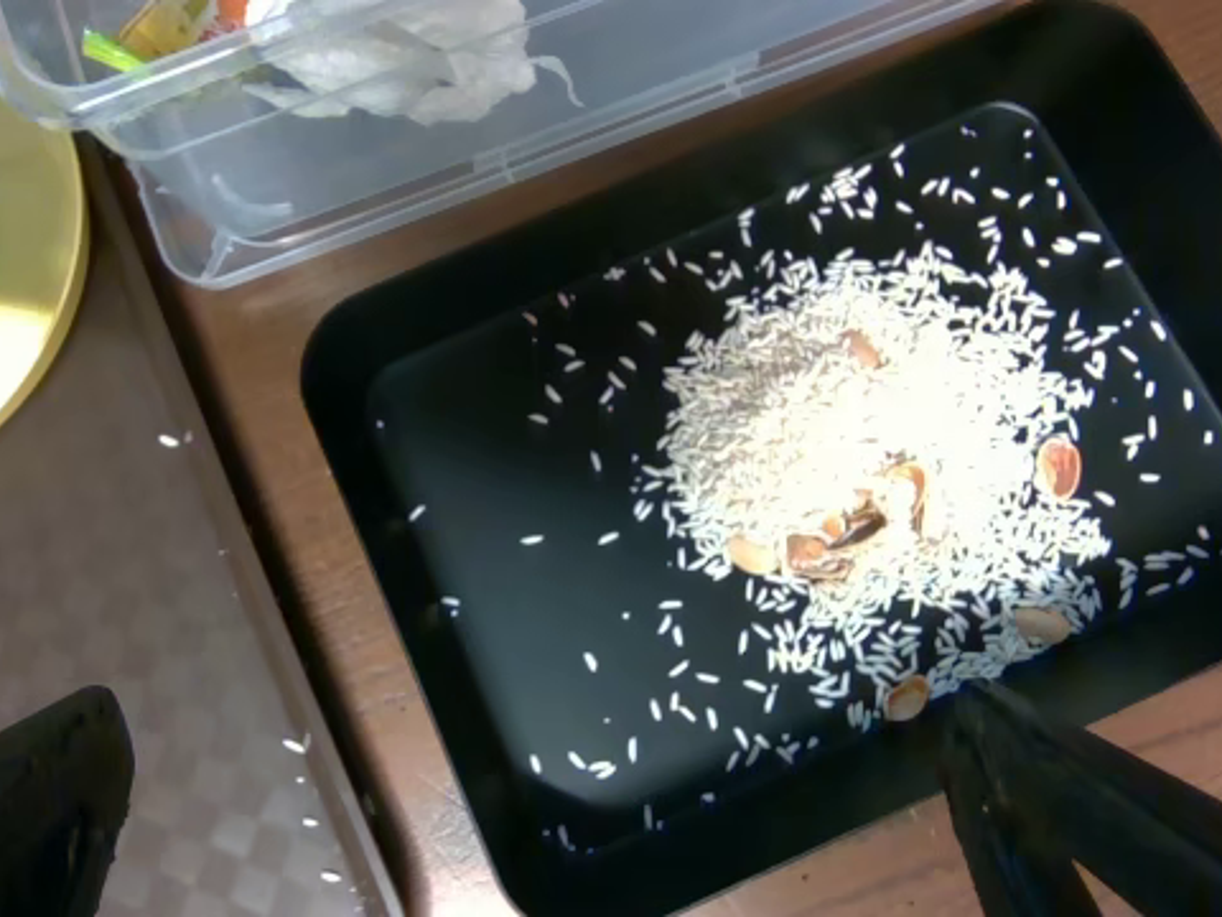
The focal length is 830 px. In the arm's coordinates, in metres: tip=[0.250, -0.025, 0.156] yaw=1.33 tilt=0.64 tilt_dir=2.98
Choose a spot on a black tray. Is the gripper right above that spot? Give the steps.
Black tray: pixel (428, 370)
Where the gripper would land: (550, 679)
Offset right in the picture ≈ -0.041 m
Offset up in the picture ≈ 0.098 m
Picture right, in the arm's axes = (cos(yaw), sin(yaw)) = (cos(1.33), sin(1.33)) = (0.238, 0.971)
Picture up, in the arm's axes = (-sin(yaw), cos(yaw)) = (-0.971, 0.238)
Move = offset right · picture right + offset up · picture up = -0.041 · (0.238, 0.971) + 0.098 · (-0.971, 0.238) = (-0.105, -0.016) m
Target = tip + move = (0.250, -0.025) + (-0.105, -0.016) = (0.145, -0.041) m
Length of the move = √((-0.105)² + (-0.016)²) = 0.106 m
Lined up (within 0.02 m)? 0.106 ≥ 0.02, so no
